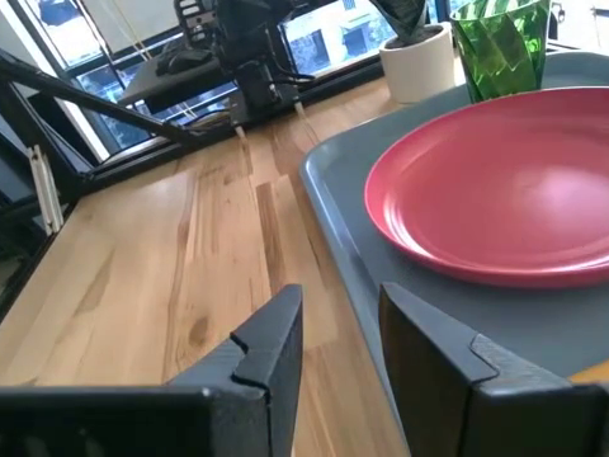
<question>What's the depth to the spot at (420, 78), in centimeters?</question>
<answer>55.0</answer>
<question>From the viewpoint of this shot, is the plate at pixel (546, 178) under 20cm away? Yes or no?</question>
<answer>no</answer>
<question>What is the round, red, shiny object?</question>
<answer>It is a plate.</answer>
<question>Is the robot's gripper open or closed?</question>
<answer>The gripper is open, with a gap between its two fingers.</answer>
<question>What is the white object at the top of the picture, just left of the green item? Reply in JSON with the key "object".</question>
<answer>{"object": "plant pot"}</answer>
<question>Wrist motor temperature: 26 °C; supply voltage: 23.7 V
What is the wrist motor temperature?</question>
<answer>The wrist motor temperature is 26 °C.</answer>
